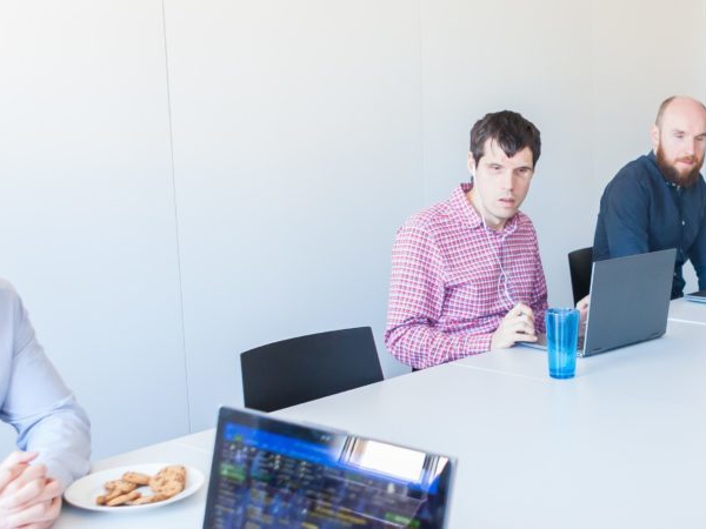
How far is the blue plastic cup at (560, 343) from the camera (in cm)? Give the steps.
Endpoints: (562, 308), (562, 379)
Real size ≈ 15.2 cm
Size in the image = 379 − 308 = 71 px
Focal length ≈ 1040 px
Distance = focal length × real size / size in the image = 1040 × 15.2 / 71 = 222.6 cm
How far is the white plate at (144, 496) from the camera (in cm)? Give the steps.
Endpoints: (63, 495), (206, 479)
Real size ≈ 21.8 cm
Size in the image = √((206 − 63)² + (495 − 479)²) = 144 px
Distance = focal length × real size / size in the image = 1040 × 21.8 / 144 = 157.4 cm
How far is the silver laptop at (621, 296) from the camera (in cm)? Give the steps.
Endpoints: (673, 250), (580, 355)
Real size ≈ 33.3 cm
Size in the image = √((673 − 580)² + (355 − 250)²) = 140 px
Distance = focal length × real size / size in the image = 1040 × 33.3 / 140 = 247.4 cm
